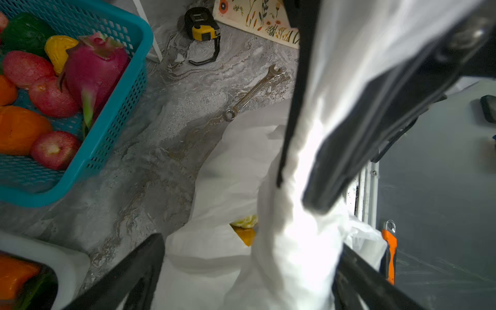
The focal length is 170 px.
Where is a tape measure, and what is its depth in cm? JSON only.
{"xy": [202, 27], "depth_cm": 36.2}
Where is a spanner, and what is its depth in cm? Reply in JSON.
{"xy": [243, 103], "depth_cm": 37.1}
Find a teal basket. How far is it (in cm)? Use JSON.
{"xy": [88, 12], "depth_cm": 26.1}
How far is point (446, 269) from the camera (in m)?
0.36
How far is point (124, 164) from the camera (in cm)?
30.5
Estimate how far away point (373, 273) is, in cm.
6.4
